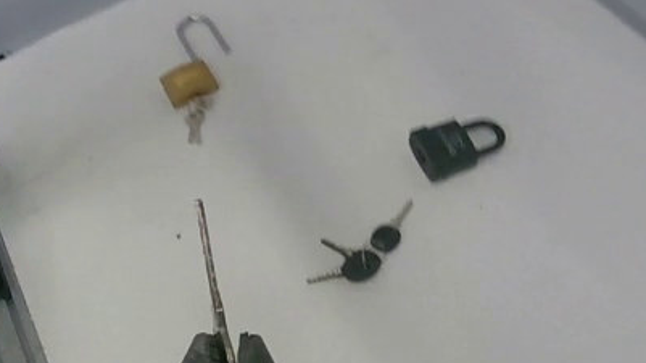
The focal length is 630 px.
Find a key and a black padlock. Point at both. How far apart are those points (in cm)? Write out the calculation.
Key: at (387, 237), depth ≈ 59.7 cm
Black padlock: at (445, 149), depth ≈ 60.6 cm
Offset across the image ≈ 10.5 cm
Depth offset = 60.6 − 59.7 = 0.9 cm
Distance = √(offset across the image² + depth offset²) = √(10.5² + 0.9²) = 10.5 cm
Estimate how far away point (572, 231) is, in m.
0.57
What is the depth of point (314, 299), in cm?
58.7
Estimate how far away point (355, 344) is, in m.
0.56
